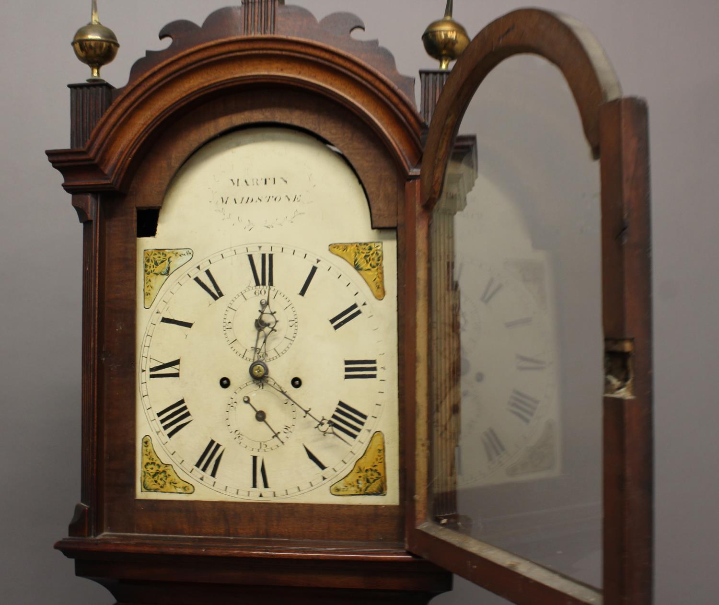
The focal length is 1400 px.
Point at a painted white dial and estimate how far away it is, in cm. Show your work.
Location: (296, 381)
Endpoints: (255, 498), (270, 243)
Size in the image = sqrt((270 - 255)^2 + (498 - 243)^2) = 255 px
True size ≈ 28.9 cm
Depth = focal length * true size / size in the image = 1400 * 28.9 / 255 = 158.7 cm
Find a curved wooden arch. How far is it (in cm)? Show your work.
Location: (226, 79)
Endpoints: (47, 154), (387, 79)
Size in the image = sqrt((387 - 47)^2 + (154 - 79)^2) = 348 px
True size ≈ 39.4 cm
Depth = focal length * true size / size in the image = 1400 * 39.4 / 348 = 158.5 cm
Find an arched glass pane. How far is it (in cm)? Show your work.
Location: (520, 325)
Endpoints: (516, 59), (523, 555)
Size in the image = sqrt((523 - 516)^2 + (555 - 59)^2) = 496 px
True size ≈ 47.2 cm
Depth = focal length * true size / size in the image = 1400 * 47.2 / 496 = 133.2 cm
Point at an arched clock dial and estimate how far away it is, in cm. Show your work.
Location: (268, 326)
Endpoints: (262, 127), (277, 501)
Size in the image = sqrt((277 - 262)^2 + (501 - 127)^2) = 374 px
True size ≈ 42.5 cm
Depth = focal length * true size / size in the image = 1400 * 42.5 / 374 = 159.1 cm
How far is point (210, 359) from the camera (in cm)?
159.5
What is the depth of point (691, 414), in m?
1.97
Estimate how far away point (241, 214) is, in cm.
160.3
